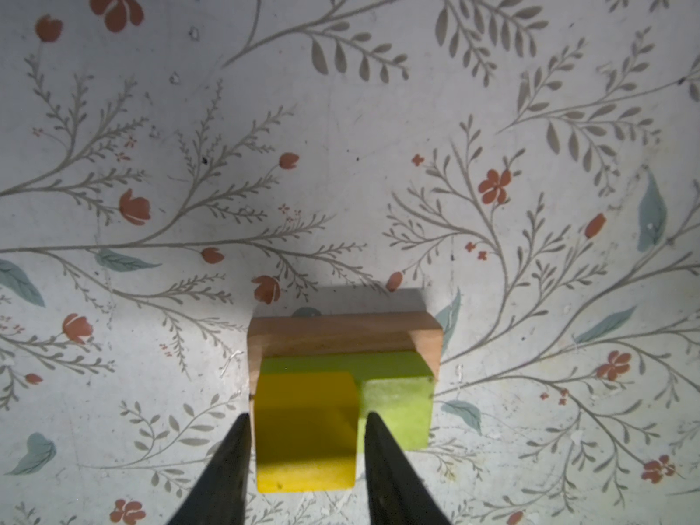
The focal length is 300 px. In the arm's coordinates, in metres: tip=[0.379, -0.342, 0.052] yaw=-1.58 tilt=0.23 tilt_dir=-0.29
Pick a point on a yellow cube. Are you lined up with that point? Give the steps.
Yellow cube: at (305, 432)
Where the gripper would land: (304, 433)
Error right in the image ≈ 0.000 m
Error up in the image ≈ 0.007 m
Image right, in the arm's axes = (cos(yaw), sin(yaw)) = (cos(-1.58), sin(-1.58)) = (-0.009, -1.000)
Image up, in the arm's axes = (-sin(yaw), cos(yaw)) = (1.000, -0.009)
Move = error right * image right + error up * image up = 0.000 * (-0.009, -1.000) + 0.007 * (1.000, -0.009) = (0.007, 0.000) m
Goal = tip + move = (0.379, -0.342) + (0.007, 0.000) = (0.386, -0.342) m
Distance to move = sqrt(0.007^2 + 0.000^2) = 0.007 m
Lined up (within 0.02 m)? 0.007 < 0.02, so yes
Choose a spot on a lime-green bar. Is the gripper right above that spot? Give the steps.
Lime-green bar: at (395, 399)
Where the gripper would land: (304, 433)
Error right in the image ≈ 0.032 m
Error up in the image ≈ 0.005 m
Image right, in the arm's axes = (cos(yaw), sin(yaw)) = (cos(-1.58), sin(-1.58)) = (-0.009, -1.000)
Image up, in the arm's axes = (-sin(yaw), cos(yaw)) = (1.000, -0.009)
Move = error right * image right + error up * image up = 0.032 * (-0.009, -1.000) + 0.005 * (1.000, -0.009) = (0.005, -0.032) m
Goal = tip + move = (0.379, -0.342) + (0.005, -0.032) = (0.384, -0.374) m
Distance to move = sqrt(0.005^2 + (-0.032)^2) = 0.032 m
Lined up (within 0.02 m)? 0.032 >= 0.02, so no
